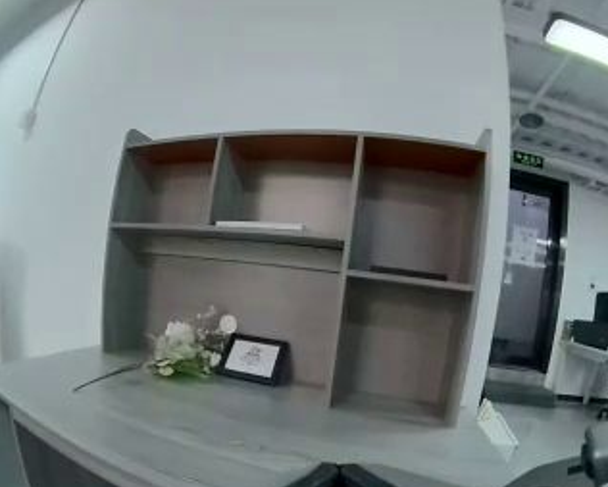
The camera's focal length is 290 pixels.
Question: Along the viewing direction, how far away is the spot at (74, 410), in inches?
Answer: It's 14.2 in away.

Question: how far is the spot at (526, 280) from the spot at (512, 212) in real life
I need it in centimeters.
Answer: Roughly 86.4 cm in a straight line.

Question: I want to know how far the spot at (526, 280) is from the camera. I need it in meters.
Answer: The camera is 3.002 m from the spot at (526, 280).

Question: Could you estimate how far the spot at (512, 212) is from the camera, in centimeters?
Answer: Its depth is about 318.5 cm.

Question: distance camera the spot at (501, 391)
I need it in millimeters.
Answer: It's about 2472 mm away.

